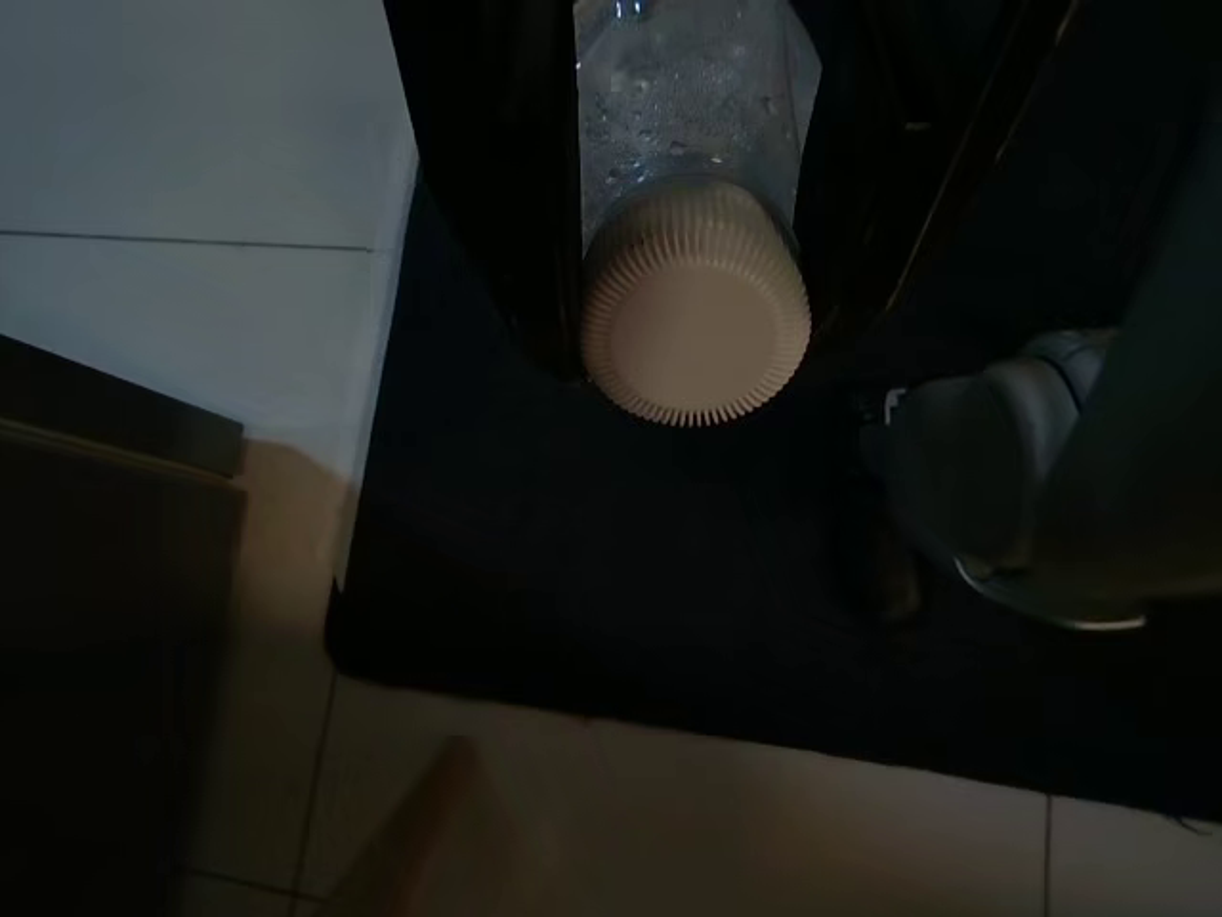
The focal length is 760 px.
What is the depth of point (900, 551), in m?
0.569
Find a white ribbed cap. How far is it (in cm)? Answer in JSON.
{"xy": [694, 314], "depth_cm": 8.1}
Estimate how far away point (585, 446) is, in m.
0.601
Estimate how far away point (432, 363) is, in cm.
62.0
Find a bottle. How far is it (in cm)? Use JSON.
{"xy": [694, 86], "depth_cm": 9.2}
